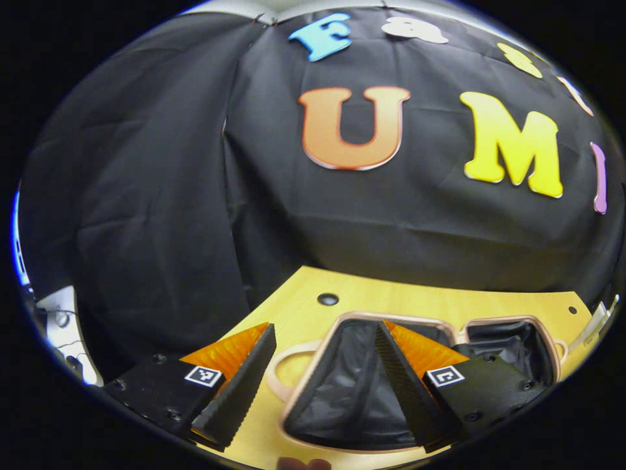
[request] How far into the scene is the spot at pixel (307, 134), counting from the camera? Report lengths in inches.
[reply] 19.6 in
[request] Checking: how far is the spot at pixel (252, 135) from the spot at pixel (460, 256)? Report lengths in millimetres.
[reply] 681 mm
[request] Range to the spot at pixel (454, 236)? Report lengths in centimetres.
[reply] 41.4 cm
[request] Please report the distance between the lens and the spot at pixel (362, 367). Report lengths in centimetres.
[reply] 21.7 cm
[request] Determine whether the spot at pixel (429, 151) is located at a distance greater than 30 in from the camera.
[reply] nope
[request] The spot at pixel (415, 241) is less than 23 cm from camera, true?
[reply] nope
